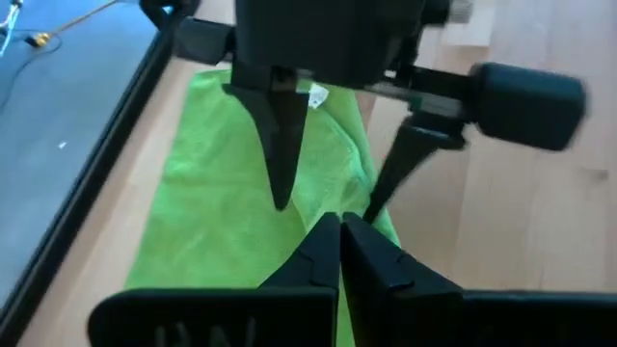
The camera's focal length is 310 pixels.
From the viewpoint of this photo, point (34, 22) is 2339 millimeters away.
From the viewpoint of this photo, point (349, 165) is 287 millimeters away.
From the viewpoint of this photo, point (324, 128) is 309 millimeters away.
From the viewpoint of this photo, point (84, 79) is 1917 millimeters away.
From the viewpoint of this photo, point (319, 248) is 77 millimeters away.
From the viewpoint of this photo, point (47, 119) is 1857 millimeters away.
